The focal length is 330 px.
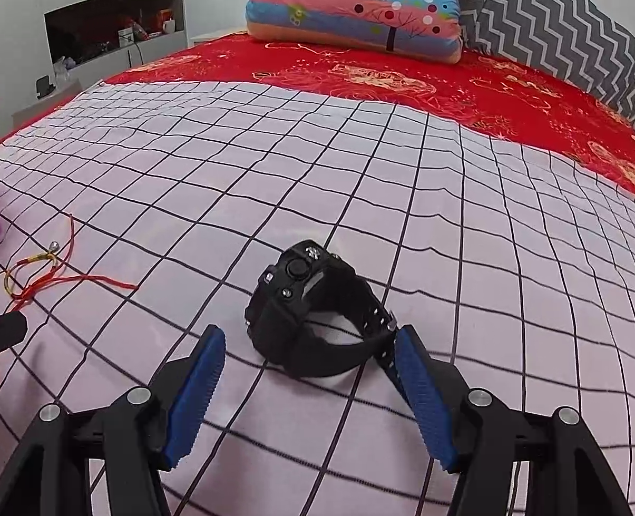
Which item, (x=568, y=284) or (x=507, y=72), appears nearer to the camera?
(x=568, y=284)

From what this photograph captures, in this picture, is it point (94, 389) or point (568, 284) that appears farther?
point (568, 284)

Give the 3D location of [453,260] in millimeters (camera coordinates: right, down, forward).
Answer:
(94, 2, 210)

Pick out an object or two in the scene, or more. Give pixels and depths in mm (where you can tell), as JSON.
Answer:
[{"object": "black watch", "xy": [311, 314]}, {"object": "zigzag pillow", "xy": [550, 19]}, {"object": "red sheet", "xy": [414, 77], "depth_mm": 599}]

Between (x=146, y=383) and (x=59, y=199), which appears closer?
(x=146, y=383)

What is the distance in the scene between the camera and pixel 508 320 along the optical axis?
0.175 m

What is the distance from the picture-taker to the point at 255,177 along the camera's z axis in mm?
267

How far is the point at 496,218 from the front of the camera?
0.817 ft

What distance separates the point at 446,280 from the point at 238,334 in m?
0.132

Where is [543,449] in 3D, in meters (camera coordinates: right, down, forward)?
(0.059, 0.050, 0.058)

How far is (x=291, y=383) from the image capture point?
14.8cm

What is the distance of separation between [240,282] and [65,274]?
133 millimetres

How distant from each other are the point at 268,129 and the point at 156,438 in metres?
0.332

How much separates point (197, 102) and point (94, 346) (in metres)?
0.373

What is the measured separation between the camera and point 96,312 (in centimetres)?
16.2

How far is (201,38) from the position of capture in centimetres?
134.3

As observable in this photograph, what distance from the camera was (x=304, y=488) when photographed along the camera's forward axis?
0.111 metres

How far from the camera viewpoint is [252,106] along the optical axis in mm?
386
